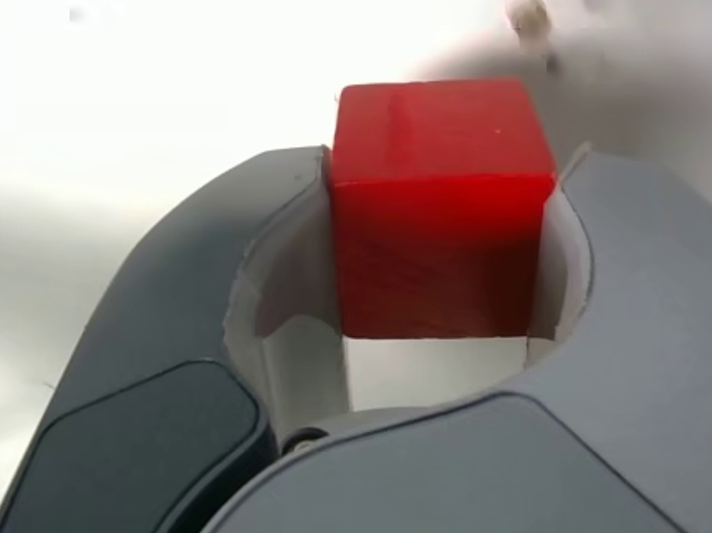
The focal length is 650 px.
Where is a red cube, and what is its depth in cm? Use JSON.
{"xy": [413, 239], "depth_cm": 11.6}
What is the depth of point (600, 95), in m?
0.20
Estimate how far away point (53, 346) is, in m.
0.32
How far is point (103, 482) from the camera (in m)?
0.07
